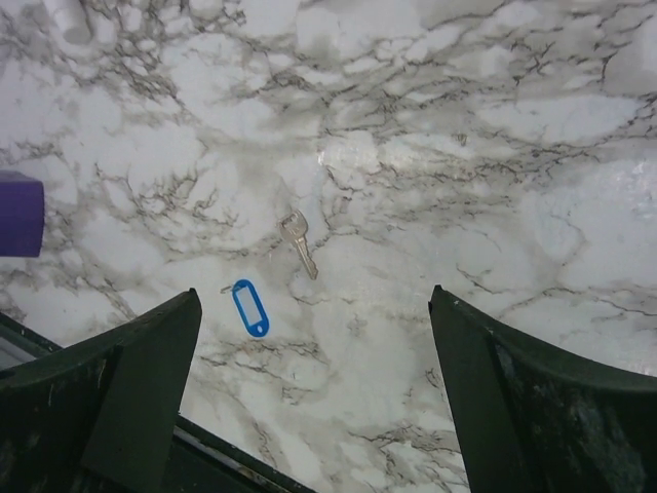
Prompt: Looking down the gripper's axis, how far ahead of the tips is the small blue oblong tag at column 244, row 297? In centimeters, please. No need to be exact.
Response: 10 centimeters

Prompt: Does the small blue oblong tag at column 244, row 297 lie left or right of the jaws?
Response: Left

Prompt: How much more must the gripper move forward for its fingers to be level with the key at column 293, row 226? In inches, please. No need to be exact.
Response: 5 inches

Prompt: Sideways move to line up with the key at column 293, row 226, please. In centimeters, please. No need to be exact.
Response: Left 2 centimeters

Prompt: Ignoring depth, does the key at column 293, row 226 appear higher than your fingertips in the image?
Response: Yes

